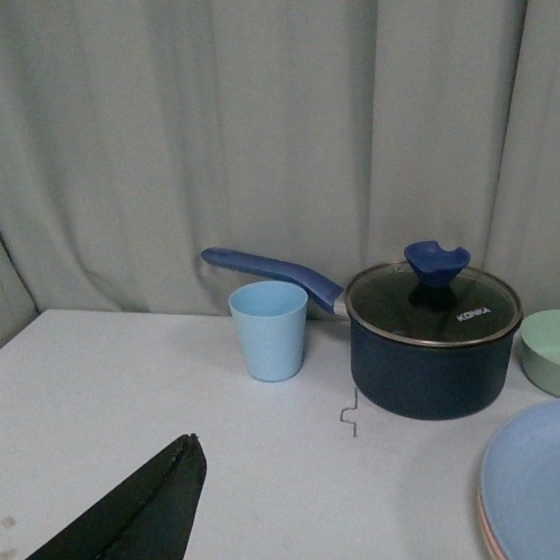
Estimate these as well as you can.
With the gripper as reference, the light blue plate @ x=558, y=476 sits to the right.
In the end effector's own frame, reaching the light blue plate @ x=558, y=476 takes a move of 0.150 m right, 0.249 m down and 0.233 m forward.
